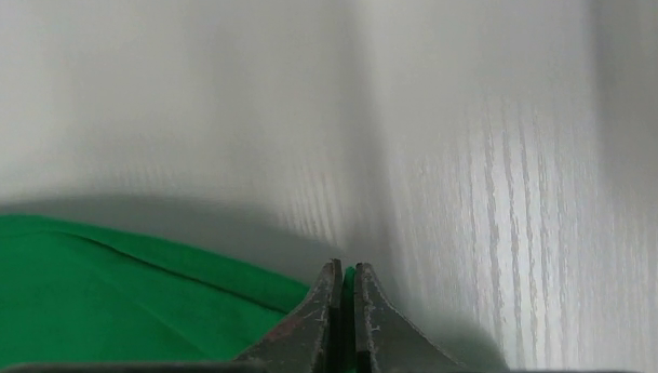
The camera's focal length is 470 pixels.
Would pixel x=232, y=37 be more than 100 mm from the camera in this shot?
yes
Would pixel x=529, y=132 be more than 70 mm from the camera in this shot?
yes
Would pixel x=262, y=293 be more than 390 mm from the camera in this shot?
no
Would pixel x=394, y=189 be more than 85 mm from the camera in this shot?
yes
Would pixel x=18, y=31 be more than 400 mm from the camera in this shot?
no
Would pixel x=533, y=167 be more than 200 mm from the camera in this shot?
no
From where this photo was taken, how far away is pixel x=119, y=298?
around 187 mm
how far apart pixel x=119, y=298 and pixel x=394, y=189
around 116 mm
